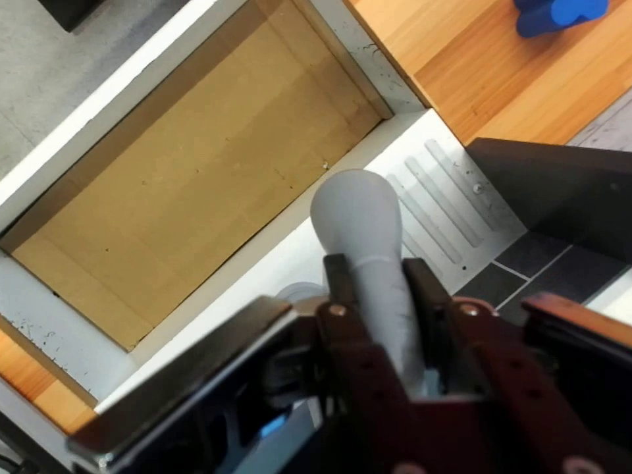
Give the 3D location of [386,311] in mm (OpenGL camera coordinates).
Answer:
(21, -23, -147)

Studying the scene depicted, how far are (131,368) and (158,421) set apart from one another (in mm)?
310

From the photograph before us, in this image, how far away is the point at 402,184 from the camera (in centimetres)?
33.2

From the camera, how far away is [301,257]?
0.336 metres

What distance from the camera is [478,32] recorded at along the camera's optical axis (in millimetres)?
318

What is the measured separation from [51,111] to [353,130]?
693mm

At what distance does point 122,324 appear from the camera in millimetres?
426

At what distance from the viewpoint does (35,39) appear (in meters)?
0.839

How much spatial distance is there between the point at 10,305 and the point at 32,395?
0.069m

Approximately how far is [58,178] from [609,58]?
41.7cm

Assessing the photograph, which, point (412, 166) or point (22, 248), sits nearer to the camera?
point (412, 166)

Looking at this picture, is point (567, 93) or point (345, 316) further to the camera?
point (567, 93)

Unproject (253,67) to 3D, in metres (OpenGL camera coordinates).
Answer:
(-0.051, 0.138, -0.392)

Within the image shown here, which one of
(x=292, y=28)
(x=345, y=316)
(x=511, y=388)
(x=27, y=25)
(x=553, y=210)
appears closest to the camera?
(x=511, y=388)

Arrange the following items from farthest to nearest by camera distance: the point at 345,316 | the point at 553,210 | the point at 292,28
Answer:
the point at 292,28, the point at 553,210, the point at 345,316

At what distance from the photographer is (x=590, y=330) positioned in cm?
11.4

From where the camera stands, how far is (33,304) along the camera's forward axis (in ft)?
1.235

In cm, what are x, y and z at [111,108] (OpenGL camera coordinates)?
(-14.5, 9.1, -33.8)

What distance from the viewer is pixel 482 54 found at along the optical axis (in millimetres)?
321

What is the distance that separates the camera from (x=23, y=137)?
2.831 ft

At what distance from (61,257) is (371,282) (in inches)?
13.44

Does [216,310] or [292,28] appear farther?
[292,28]

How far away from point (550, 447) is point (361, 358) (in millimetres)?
37
